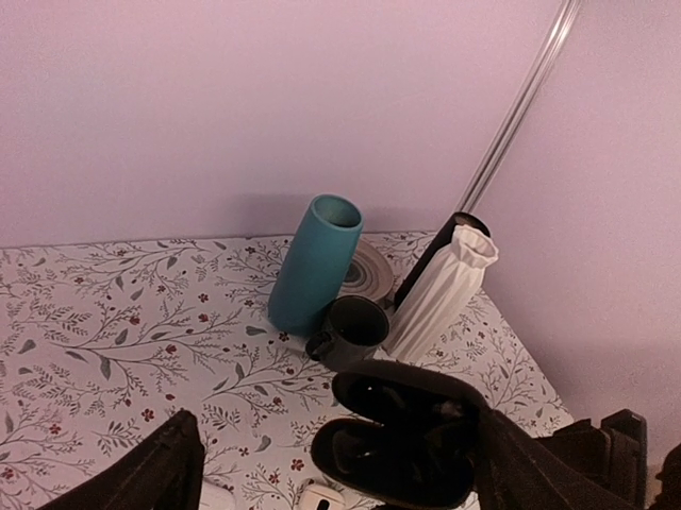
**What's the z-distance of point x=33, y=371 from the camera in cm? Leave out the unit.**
35.0

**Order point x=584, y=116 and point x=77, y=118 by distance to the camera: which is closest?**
point x=77, y=118

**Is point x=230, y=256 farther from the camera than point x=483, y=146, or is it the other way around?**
point x=483, y=146

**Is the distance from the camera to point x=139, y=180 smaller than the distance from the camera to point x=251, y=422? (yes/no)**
no

